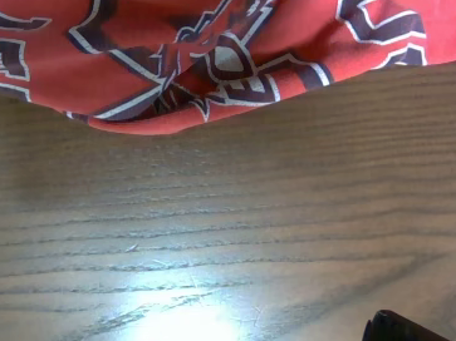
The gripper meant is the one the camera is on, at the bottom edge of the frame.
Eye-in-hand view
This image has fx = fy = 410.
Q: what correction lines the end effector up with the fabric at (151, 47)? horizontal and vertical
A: left: 0.3 inches / up: 2.1 inches
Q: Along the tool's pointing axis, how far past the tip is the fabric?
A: 3.9 inches
